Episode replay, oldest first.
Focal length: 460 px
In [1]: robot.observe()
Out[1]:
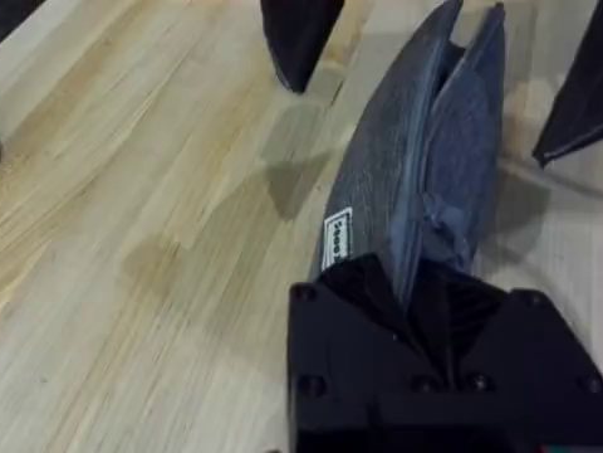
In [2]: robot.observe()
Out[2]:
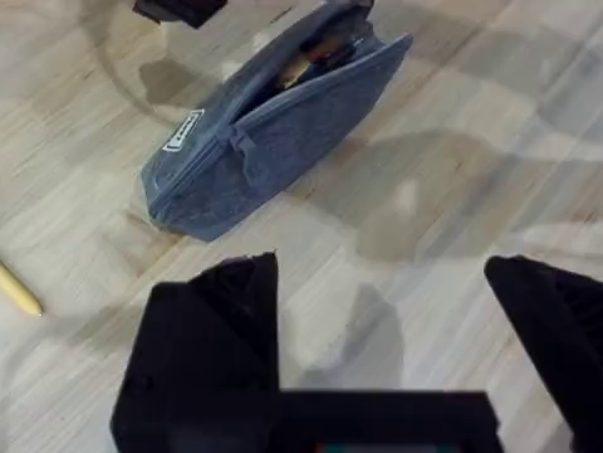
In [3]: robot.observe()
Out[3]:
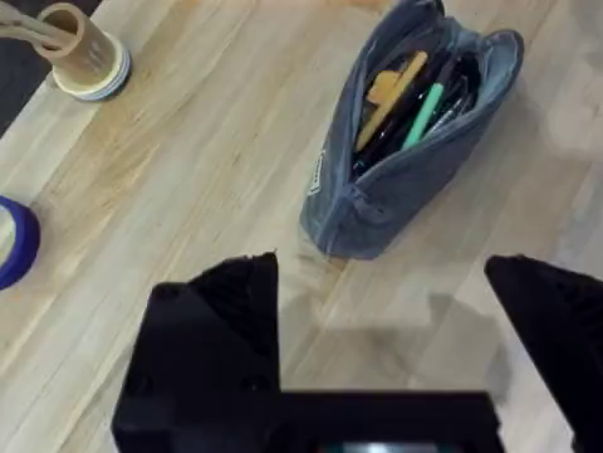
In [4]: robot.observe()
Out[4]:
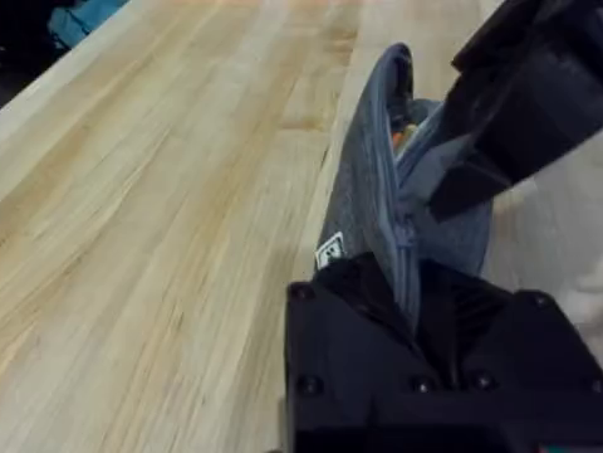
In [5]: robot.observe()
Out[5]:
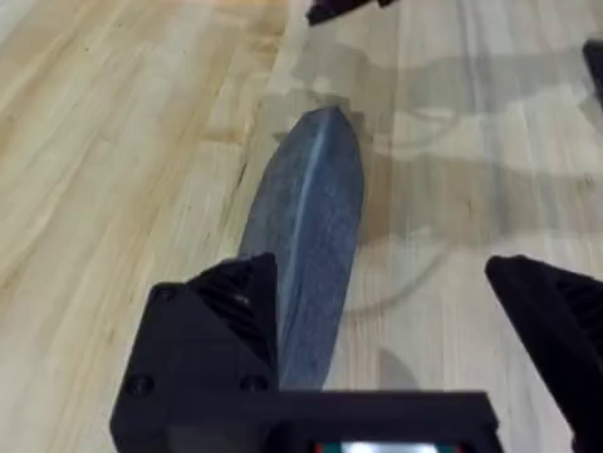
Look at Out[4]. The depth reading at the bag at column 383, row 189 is 19.3 cm.
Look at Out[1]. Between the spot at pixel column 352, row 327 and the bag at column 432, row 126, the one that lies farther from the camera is the bag at column 432, row 126.
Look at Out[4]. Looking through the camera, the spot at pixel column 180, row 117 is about 40.8 cm away.
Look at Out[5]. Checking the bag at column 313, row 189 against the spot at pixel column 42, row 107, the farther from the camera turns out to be the spot at pixel column 42, row 107.
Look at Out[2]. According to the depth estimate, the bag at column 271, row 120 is 29.3 cm from the camera.
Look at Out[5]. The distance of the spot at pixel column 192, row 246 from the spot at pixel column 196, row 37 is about 27.2 cm.
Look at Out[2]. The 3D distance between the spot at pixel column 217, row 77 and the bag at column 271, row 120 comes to 11.9 cm.
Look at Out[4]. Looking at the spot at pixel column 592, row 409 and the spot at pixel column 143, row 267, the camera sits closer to the spot at pixel column 592, row 409.
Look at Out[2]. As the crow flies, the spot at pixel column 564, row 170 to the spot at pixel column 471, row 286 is 16.1 cm.
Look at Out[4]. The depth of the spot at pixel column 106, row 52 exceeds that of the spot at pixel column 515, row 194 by 17.4 cm.
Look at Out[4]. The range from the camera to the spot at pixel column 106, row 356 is 24.2 cm.
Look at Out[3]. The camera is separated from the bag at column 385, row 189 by 35.4 cm.
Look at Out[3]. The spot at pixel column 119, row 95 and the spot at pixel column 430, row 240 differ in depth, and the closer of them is the spot at pixel column 430, row 240.
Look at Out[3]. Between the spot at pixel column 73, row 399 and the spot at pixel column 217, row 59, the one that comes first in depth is the spot at pixel column 73, row 399.
